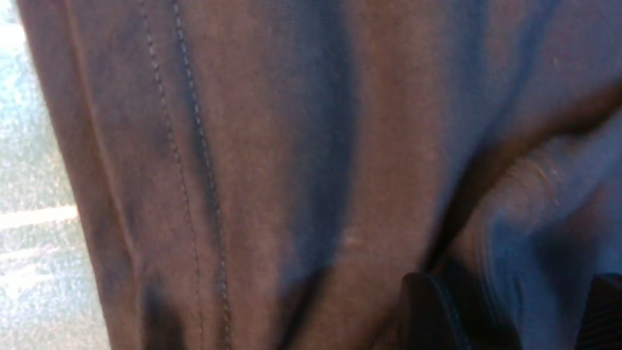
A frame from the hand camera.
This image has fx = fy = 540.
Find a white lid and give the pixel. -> not in frame
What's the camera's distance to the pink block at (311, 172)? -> not in view
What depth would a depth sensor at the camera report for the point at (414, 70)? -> 12.3cm
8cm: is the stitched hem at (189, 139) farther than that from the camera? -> yep
